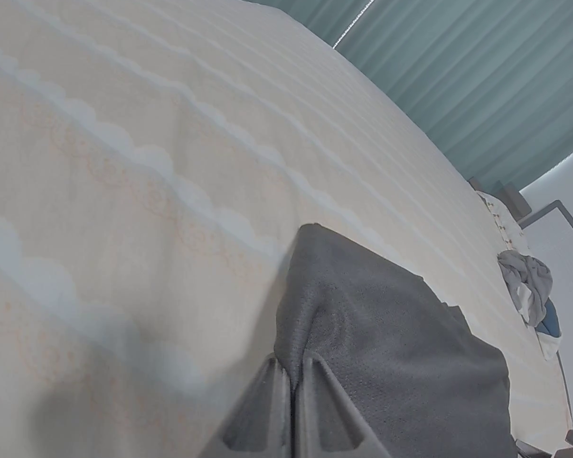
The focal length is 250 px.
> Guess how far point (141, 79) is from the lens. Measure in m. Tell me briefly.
From the viewpoint of this photo, point (141, 79) is 0.146 m away.
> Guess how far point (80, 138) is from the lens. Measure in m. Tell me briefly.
From the viewpoint of this photo, point (80, 138) is 0.098 m away.
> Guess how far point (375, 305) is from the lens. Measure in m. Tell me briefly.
From the viewpoint of this photo, point (375, 305) is 0.145 m away.
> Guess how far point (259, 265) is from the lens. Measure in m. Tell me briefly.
From the viewpoint of this photo, point (259, 265) is 0.125 m away.
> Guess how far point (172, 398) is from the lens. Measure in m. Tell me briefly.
From the viewpoint of this photo, point (172, 398) is 0.072 m away.
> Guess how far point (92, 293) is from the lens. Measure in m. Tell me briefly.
From the viewpoint of this photo, point (92, 293) is 0.074 m away.
